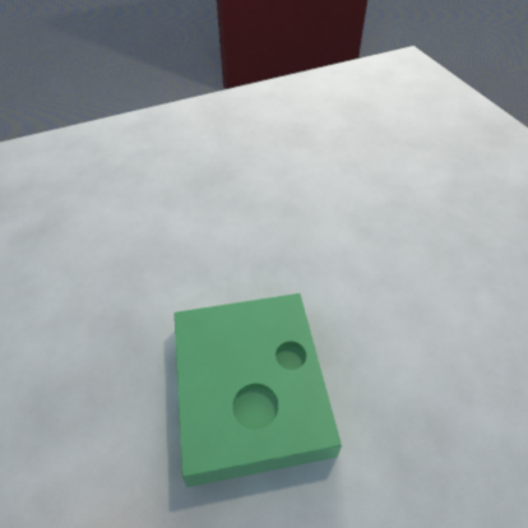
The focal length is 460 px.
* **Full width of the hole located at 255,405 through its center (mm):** 26
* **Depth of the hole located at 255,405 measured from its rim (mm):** 5
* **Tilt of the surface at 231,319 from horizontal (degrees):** 0
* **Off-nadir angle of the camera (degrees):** 38
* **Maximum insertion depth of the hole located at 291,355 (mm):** 6
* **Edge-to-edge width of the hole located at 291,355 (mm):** 19
